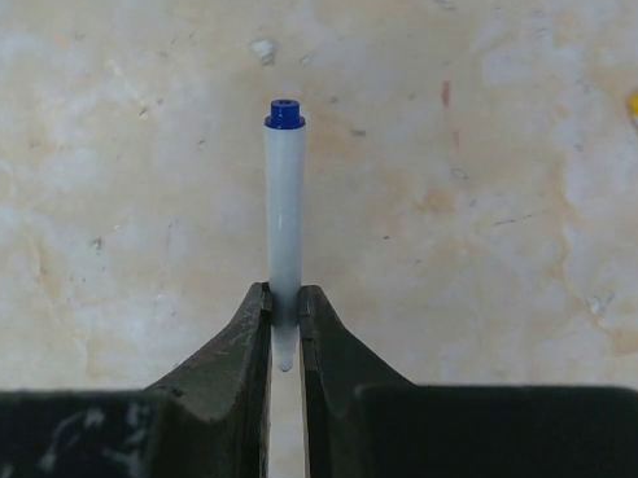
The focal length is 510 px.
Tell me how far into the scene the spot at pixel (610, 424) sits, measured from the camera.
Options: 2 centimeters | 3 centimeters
3 centimeters
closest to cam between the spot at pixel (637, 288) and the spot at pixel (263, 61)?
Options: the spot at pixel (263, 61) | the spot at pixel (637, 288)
the spot at pixel (263, 61)
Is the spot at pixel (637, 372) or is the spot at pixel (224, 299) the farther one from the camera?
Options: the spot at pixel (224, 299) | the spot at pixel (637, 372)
the spot at pixel (637, 372)
